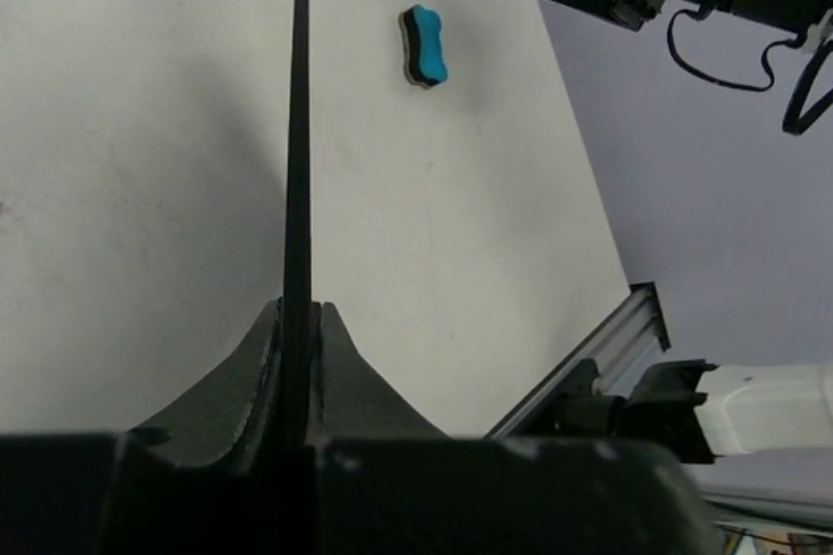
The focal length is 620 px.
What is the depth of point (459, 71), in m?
0.625
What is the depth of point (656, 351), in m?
0.824
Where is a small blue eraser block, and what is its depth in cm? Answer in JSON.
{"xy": [421, 22], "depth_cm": 55.9}
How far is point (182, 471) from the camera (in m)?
0.042
